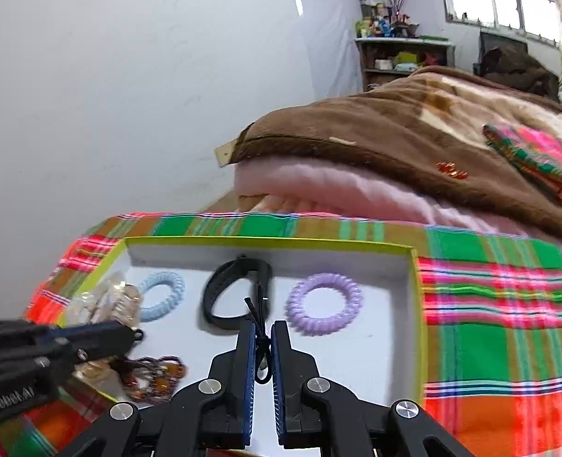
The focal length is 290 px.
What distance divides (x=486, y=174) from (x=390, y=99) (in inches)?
11.83

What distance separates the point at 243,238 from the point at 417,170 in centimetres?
27.4

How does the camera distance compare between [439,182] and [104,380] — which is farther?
[439,182]

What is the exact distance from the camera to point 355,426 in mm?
58

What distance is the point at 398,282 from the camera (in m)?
0.197

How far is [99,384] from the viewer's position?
16.0cm

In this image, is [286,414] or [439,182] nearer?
[286,414]

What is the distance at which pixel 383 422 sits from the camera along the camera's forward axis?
6.3cm

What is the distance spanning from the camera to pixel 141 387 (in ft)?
0.513

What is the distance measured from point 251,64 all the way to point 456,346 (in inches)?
52.27

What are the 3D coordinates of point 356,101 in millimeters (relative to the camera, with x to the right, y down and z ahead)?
(160, -267, 540)

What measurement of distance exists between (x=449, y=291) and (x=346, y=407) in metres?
0.164

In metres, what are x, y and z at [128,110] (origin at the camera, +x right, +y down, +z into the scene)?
(-0.505, -0.416, 0.808)

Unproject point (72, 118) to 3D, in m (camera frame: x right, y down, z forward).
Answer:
(-0.629, -0.364, 0.661)

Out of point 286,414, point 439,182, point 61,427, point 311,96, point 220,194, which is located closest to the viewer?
point 286,414

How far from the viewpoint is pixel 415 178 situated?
35.8cm

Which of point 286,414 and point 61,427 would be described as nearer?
point 286,414

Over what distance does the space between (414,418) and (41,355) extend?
150mm

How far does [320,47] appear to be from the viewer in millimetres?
1492

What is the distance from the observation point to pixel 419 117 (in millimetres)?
508

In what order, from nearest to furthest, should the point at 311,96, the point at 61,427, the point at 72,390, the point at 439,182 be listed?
1. the point at 61,427
2. the point at 72,390
3. the point at 439,182
4. the point at 311,96

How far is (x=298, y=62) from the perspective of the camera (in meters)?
1.392

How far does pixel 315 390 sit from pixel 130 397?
156 millimetres
